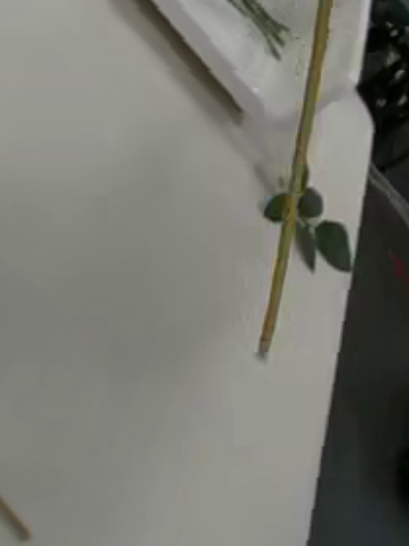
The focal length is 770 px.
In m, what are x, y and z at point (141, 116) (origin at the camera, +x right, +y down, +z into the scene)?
(-0.053, -0.132, 0.636)

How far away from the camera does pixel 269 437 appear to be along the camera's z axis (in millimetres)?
594

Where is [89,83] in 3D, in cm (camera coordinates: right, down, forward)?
(-9.1, -15.1, 59.6)

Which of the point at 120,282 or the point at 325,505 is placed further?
the point at 325,505

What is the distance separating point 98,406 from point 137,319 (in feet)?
0.254

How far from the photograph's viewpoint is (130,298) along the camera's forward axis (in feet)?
1.750

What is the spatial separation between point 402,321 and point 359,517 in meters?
0.915

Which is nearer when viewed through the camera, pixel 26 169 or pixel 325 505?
pixel 26 169

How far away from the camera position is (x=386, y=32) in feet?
4.269

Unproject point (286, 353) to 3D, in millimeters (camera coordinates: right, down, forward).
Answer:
(69, 67, 662)

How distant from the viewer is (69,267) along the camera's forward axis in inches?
19.65

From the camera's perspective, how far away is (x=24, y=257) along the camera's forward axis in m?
0.472

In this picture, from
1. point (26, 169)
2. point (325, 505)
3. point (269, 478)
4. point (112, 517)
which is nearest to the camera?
point (112, 517)

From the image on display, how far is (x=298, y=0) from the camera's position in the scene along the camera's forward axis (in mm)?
916

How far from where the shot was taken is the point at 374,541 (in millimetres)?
2124

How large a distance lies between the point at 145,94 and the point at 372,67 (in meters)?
0.743

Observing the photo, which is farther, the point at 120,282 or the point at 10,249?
the point at 120,282

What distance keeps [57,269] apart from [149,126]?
0.198 m

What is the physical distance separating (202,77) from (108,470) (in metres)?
0.427

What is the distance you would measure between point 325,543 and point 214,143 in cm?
149.7

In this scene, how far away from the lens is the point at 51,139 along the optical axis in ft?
1.753

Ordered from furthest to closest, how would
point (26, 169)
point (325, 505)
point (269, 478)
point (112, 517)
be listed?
point (325, 505) → point (269, 478) → point (26, 169) → point (112, 517)

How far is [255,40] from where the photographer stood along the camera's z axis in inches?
34.14
